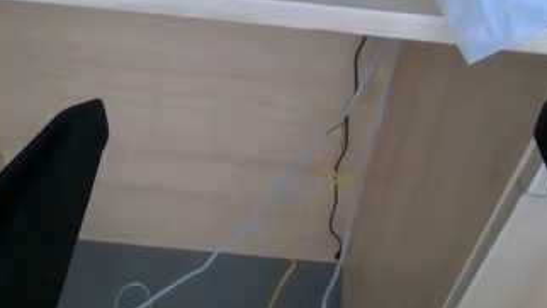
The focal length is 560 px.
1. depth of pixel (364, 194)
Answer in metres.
About 1.030 m.
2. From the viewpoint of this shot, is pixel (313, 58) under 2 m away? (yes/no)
Yes.
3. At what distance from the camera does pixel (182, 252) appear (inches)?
About 49.9 in.
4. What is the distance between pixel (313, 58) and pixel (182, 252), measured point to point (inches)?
About 23.2 in.
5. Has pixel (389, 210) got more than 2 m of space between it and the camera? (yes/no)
No.
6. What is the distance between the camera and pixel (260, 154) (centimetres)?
About 106.0 cm.
